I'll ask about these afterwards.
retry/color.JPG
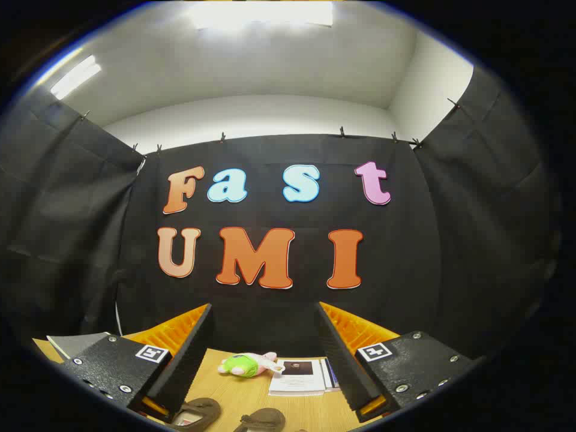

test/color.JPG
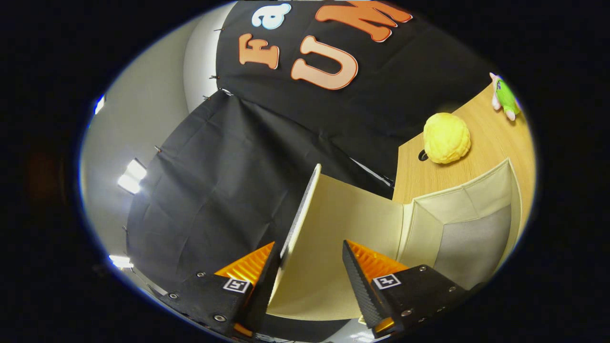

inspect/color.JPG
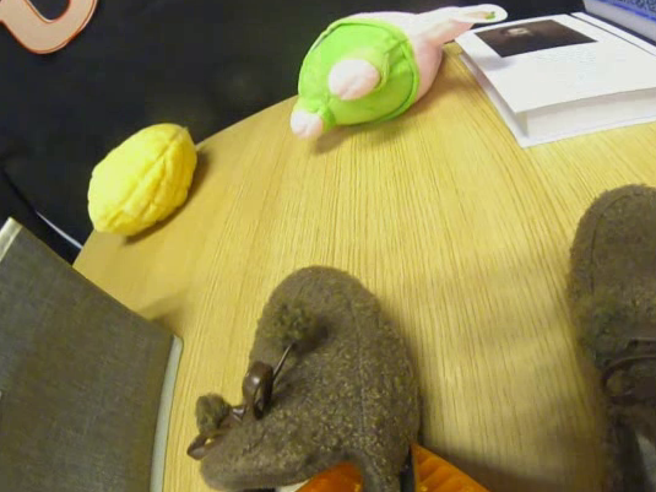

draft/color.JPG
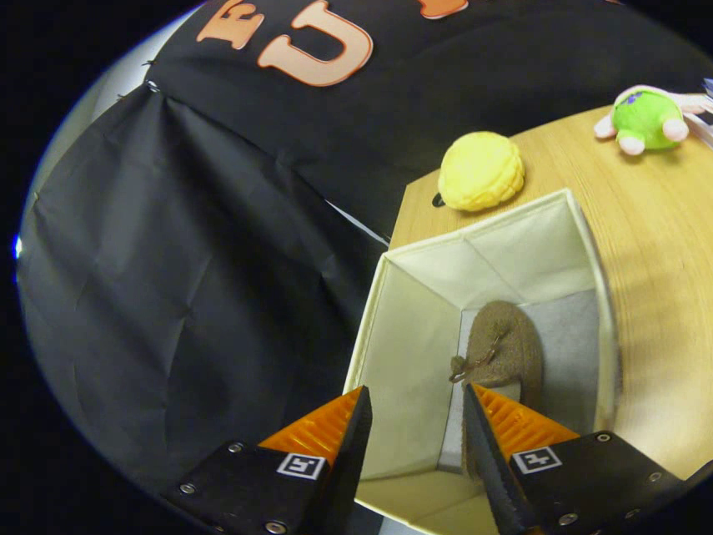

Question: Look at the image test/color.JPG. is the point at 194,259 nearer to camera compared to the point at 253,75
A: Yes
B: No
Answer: A

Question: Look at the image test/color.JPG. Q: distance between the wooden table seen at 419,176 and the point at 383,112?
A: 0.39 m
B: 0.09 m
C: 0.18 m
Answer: A

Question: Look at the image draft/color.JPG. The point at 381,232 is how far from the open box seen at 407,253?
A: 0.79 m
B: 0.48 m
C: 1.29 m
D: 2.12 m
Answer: A

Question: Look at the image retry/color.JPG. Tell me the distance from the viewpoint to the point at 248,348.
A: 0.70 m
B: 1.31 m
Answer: A

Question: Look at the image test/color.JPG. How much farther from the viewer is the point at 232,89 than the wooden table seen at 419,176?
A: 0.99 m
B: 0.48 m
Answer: B

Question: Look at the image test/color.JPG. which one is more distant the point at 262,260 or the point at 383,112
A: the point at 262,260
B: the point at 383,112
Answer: B

